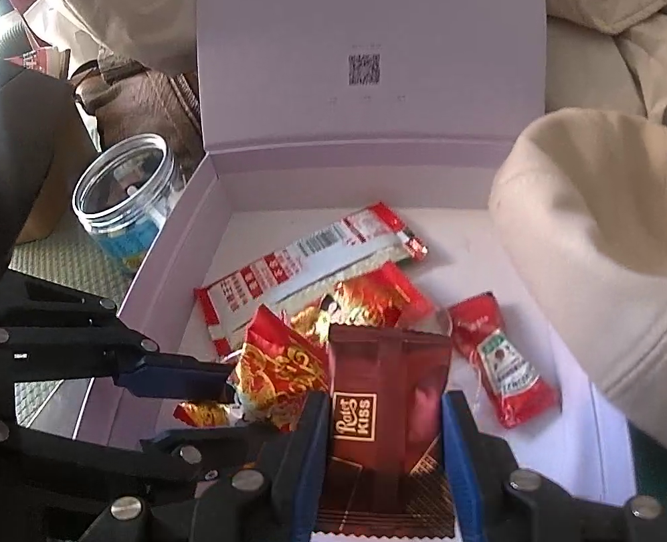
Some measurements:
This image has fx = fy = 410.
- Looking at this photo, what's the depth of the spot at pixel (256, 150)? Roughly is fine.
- about 0.26 metres
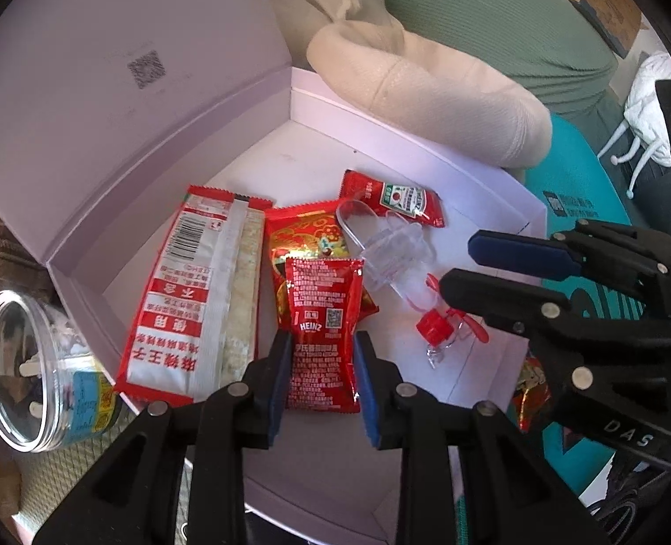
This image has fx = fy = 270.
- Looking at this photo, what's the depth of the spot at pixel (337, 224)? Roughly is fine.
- about 0.15 metres
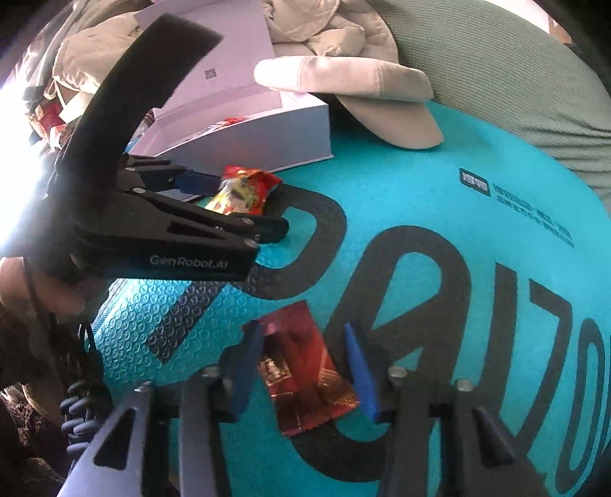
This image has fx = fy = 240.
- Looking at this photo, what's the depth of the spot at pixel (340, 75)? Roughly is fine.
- about 0.17 metres
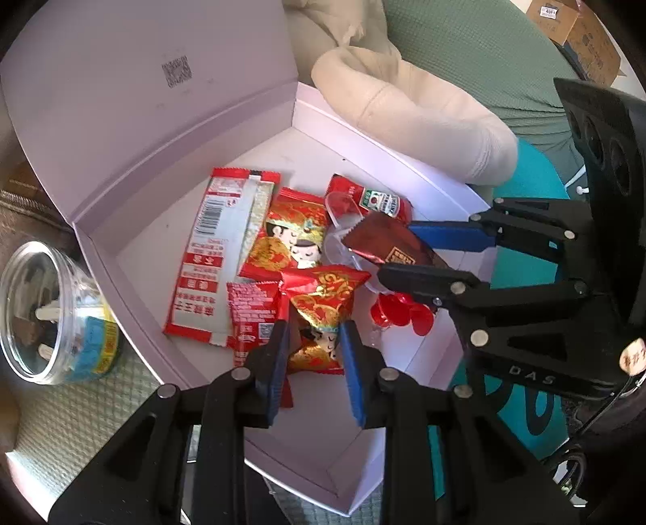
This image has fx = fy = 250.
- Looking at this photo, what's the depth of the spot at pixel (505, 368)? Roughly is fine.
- about 0.06 metres
